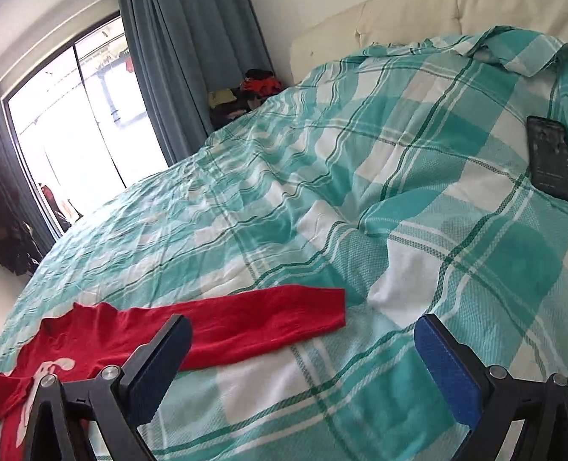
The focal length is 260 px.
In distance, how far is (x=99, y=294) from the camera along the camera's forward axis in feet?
1.463

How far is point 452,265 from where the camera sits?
0.593 ft

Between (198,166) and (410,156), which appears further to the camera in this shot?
(198,166)

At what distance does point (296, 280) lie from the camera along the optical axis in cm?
30.1

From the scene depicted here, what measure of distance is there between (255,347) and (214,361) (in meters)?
0.047

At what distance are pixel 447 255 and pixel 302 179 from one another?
13.63 inches

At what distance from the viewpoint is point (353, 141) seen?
43.8 centimetres

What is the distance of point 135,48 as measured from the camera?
1.626 metres

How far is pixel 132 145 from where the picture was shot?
2.265 m

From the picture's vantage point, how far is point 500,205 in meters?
0.207

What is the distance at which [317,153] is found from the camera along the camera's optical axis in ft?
1.765

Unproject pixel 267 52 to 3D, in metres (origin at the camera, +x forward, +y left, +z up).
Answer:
(2.034, 0.179, 1.653)

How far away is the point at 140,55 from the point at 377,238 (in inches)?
98.41

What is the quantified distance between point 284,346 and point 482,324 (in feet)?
0.561

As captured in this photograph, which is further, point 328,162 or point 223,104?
point 223,104

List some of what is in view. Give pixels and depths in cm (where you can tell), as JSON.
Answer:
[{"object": "sweater", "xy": [85, 343]}, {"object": "dark phone", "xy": [553, 156]}, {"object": "long sleeve", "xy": [264, 313], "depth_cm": 27.0}, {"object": "blue curtain", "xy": [179, 58], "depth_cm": 174.4}, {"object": "cream headboard", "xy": [447, 3]}, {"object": "bright window", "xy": [72, 126]}]

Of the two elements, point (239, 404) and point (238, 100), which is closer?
point (239, 404)

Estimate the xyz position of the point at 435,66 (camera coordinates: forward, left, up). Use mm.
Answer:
(341, -262, 298)
